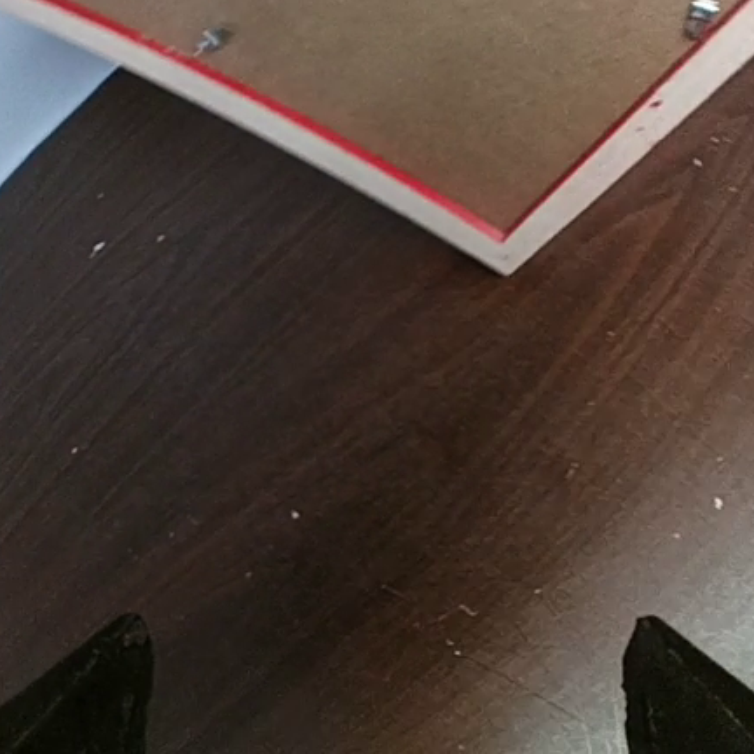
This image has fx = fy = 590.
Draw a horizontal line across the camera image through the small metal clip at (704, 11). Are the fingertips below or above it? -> below
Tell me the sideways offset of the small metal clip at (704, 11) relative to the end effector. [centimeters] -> right: 10.6
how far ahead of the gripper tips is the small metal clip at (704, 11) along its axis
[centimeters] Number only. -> 12.7
